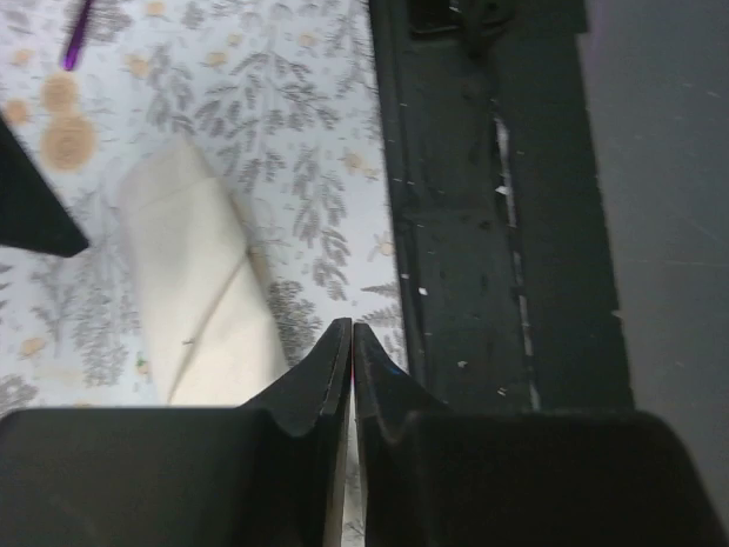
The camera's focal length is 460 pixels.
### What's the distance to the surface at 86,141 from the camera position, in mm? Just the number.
337

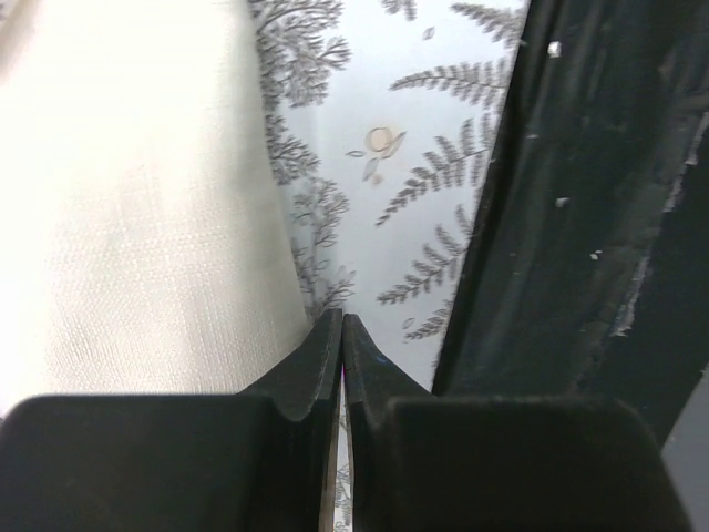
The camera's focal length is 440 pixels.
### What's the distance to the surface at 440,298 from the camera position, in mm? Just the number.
161

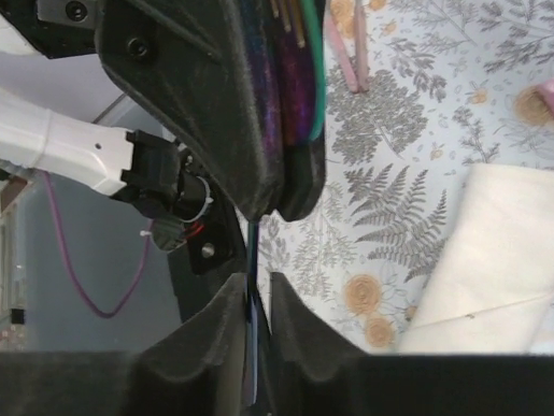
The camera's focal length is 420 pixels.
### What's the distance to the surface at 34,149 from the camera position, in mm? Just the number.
398

